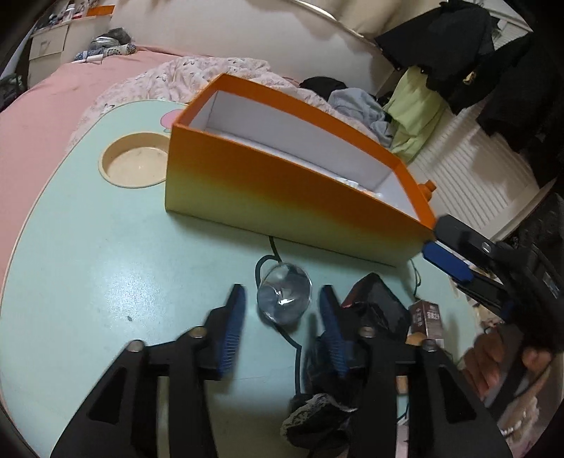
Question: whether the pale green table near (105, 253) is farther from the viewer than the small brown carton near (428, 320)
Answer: Nope

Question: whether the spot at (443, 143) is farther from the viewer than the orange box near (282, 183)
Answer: Yep

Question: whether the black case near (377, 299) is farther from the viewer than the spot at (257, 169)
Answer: Yep

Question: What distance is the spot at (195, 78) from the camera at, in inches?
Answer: ~22.0 inches

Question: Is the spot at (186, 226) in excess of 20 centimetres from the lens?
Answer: Nope

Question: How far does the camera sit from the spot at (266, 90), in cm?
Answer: ~17.6 centimetres

